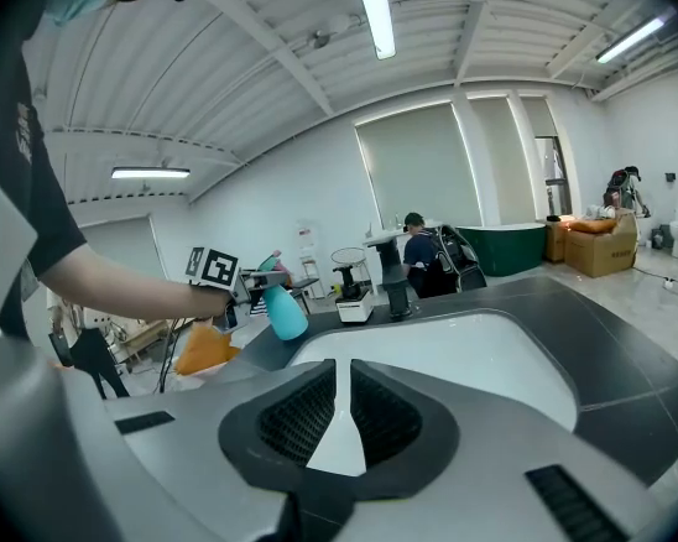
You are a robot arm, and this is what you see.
Compared with pixel (317, 139), is the bottle near (282, 311) farther from the camera? Answer yes or no.
Answer:
No.
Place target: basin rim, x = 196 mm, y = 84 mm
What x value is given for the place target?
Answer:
The x value given for the place target is 196 mm.
How far does pixel (250, 329) lie from the point of view of this shot?
Answer:
The depth is 8.6 ft.
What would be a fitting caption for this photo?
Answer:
A gripper's view across a white basin set in a dark countertop in a bright workshop-like room.
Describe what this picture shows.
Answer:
A wide-angle view from a gripper shows a white basin in a dark counter, an arm on the left near a blue bottle-shaped object, and a person with a backpack-like item by a green tub in the background.
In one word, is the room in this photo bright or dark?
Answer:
Bright
